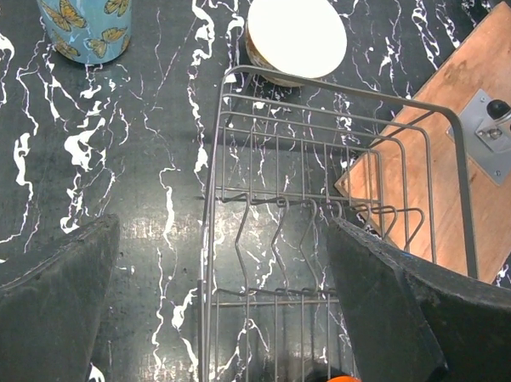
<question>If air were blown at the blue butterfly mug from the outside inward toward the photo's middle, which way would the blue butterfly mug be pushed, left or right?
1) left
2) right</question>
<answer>2)</answer>
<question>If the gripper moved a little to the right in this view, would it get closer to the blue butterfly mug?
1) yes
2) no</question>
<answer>2)</answer>
